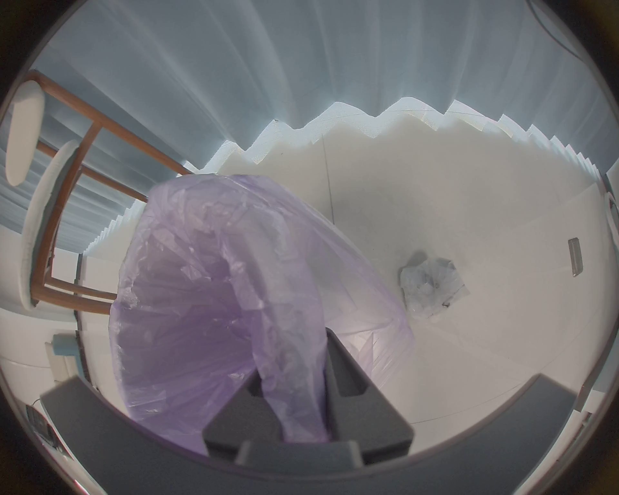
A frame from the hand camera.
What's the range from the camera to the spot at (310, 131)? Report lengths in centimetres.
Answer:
41.0 cm.
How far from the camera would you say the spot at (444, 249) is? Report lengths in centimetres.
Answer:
27.1 cm.
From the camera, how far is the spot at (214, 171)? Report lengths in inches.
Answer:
19.2 in.
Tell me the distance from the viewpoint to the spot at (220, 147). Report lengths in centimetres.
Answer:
48.5 cm.
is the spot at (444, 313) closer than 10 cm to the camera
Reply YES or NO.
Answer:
NO.
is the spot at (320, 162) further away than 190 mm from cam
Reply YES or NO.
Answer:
YES.
